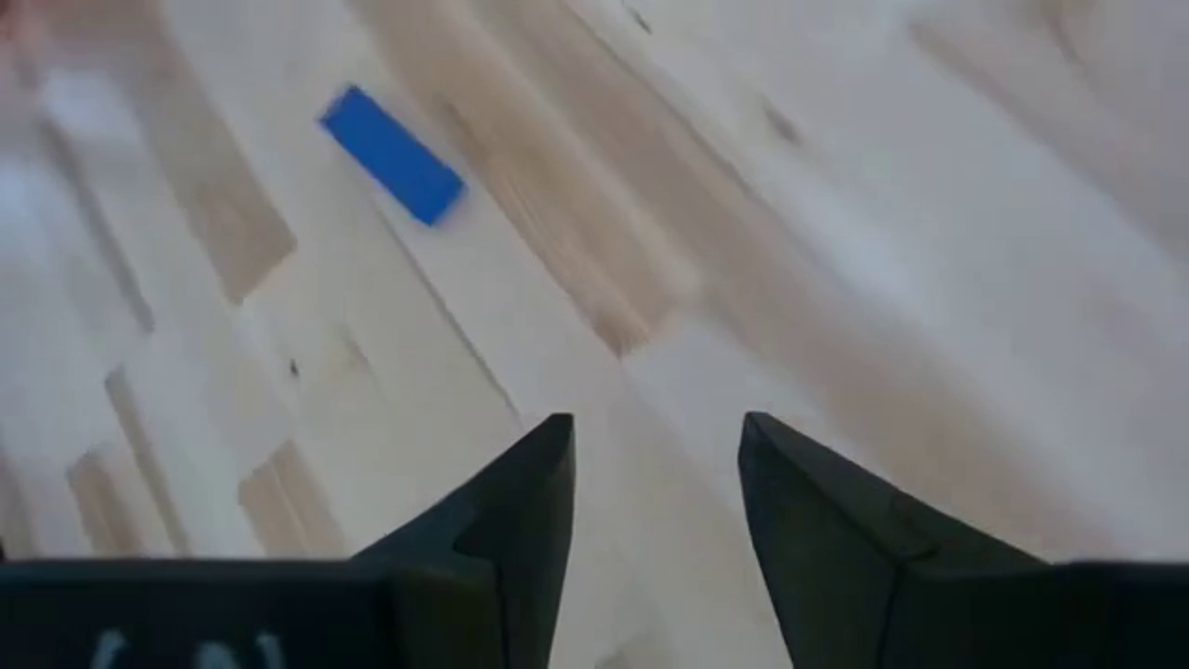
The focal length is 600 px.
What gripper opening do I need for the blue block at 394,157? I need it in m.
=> 0.028 m
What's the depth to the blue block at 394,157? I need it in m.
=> 0.294 m
